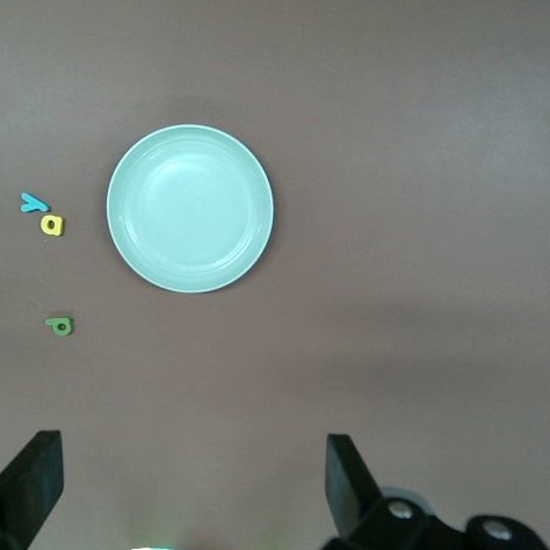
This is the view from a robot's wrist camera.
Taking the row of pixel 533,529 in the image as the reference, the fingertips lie above it.
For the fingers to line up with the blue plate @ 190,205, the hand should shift 3 centimetres left.
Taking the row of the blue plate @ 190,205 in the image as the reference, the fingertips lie below it.
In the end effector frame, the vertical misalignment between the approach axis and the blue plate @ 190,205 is 11 centimetres up.
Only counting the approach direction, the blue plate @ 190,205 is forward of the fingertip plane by 41 centimetres.
